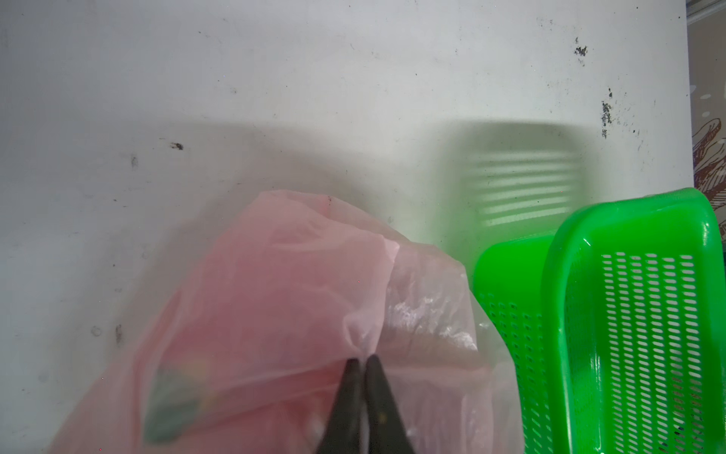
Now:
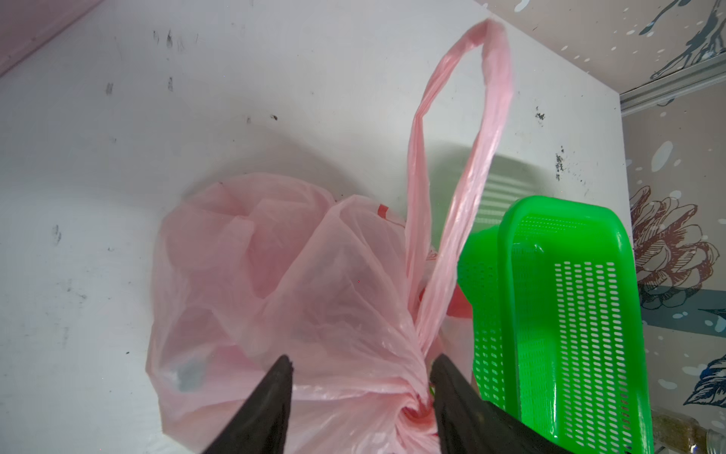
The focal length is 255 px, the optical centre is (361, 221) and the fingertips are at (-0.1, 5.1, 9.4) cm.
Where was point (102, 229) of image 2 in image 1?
out of view
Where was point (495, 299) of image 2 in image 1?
[539, 366]
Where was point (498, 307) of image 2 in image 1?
[546, 373]
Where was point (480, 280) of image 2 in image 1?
[524, 340]
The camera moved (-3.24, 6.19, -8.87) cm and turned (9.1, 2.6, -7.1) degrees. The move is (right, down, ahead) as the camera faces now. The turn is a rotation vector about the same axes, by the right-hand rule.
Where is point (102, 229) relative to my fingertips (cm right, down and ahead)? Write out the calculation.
Match in image 1: out of view, so can't triangulate
Depth: about 18.8 cm
Right of the camera = (x - centre x) * depth / focal length = (102 - 361) * 18.8 / 255 = -19.1 cm
Down from the camera = (y - centre y) * depth / focal length = (229 - 221) * 18.8 / 255 = 0.6 cm
Offset = (right, down, depth) - fingertips = (-19.1, 0.6, 18.8) - (-0.1, 5.1, 9.4) = (-19.0, -4.5, 9.4) cm
Would closing now pinch that exact spot? no
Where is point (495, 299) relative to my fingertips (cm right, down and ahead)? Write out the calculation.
Match in image 1: (539, 366)
Lens distortion: small
Corrected for the turn = (539, 366) rotated by (-9.1, -2.6, 7.1) degrees = (519, 443)
Disparity in y = 443 - 299 = 144 px
Pixels from centre = 443 - 221 = 222 px
Depth = (focal length * move down - pixels from centre * move ahead) / disparity = (255 * 6.19 - 222 * (-8.87)) / 144 = (1578.45 - (-1969.14)) / 144 = 3547.59 / 144 = 24.6 cm
Right of the camera: about 12.8 cm
Down from the camera: about 7.1 cm
Offset = (right, down, depth) - fingertips = (12.8, 7.1, 24.6) - (-0.1, 5.1, 9.4) = (12.9, 2.0, 15.2) cm
Would closing now pinch that exact spot? no
